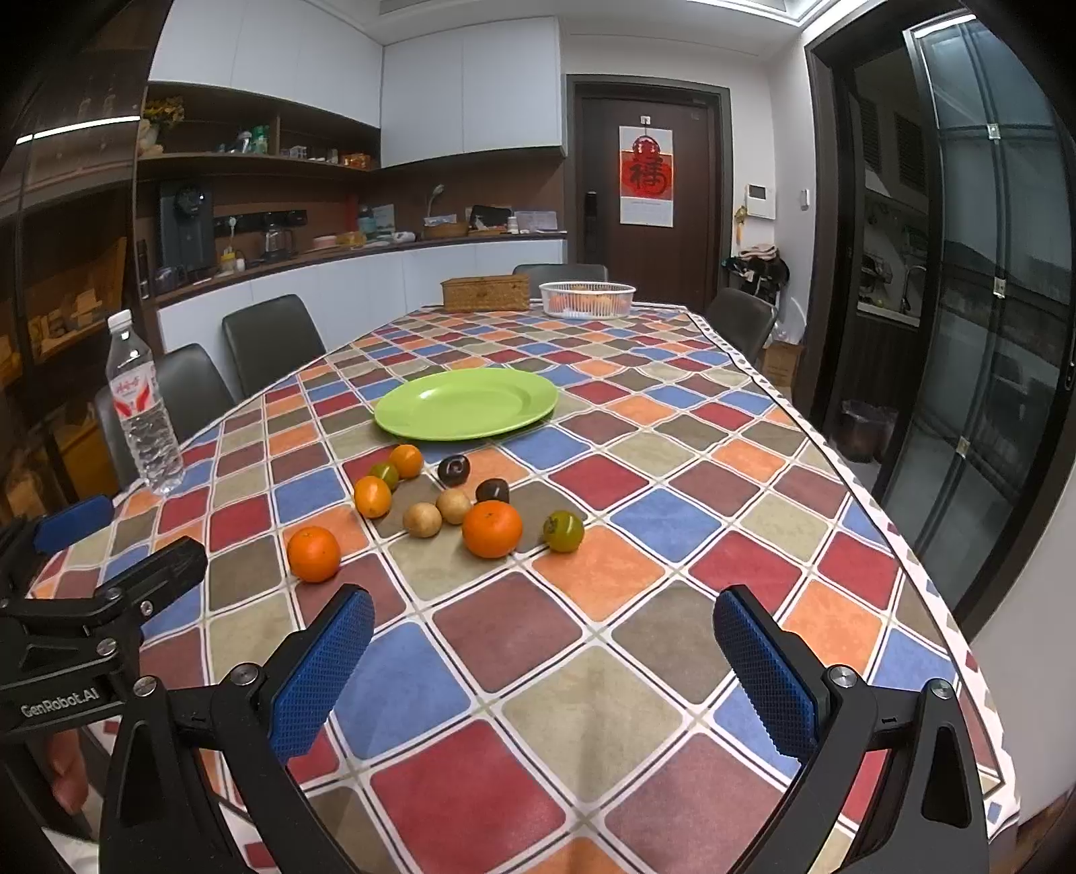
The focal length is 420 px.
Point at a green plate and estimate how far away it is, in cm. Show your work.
Pixel: (479, 402)
Endpoints: (375, 413), (557, 395)
Span in pixels = √((557 - 375)² + (413 - 395)²) = 183 px
Physical span ≈ 21.7 cm
Distance from the camera = focal length · physical span / span in pixels = 420 · 21.7 / 183 = 49.8 cm
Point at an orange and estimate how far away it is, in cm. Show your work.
Pixel: (491, 523)
Endpoints: (462, 529), (522, 529)
Span in pixels = 522 - 462 = 60 px
Physical span ≈ 4.0 cm
Distance from the camera = focal length · physical span / span in pixels = 420 · 4.0 / 60 = 28.0 cm
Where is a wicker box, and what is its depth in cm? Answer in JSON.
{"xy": [469, 292], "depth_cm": 111.9}
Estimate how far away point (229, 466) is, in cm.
39.3
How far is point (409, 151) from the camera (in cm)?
170.1
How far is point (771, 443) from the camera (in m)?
0.42
